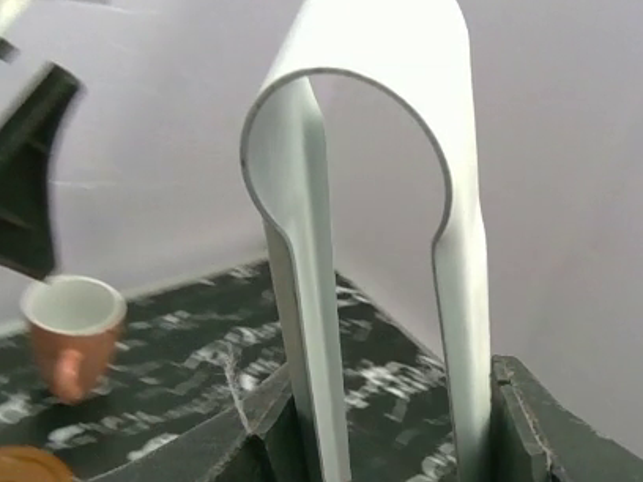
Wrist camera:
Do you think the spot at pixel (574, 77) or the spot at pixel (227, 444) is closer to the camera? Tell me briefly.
Closer: the spot at pixel (227, 444)
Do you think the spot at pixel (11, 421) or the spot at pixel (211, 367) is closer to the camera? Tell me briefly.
Closer: the spot at pixel (11, 421)
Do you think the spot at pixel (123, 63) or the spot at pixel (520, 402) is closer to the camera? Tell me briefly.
Closer: the spot at pixel (520, 402)
